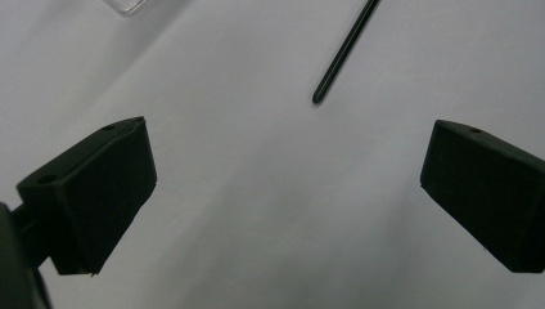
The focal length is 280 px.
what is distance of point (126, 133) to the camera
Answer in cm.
7.8 centimetres

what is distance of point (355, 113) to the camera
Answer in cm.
15.2 centimetres

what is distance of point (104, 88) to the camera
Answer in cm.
16.5 centimetres

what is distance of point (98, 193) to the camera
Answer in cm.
6.6 centimetres

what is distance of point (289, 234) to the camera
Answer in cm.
14.1 centimetres

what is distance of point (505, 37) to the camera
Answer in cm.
15.5 centimetres

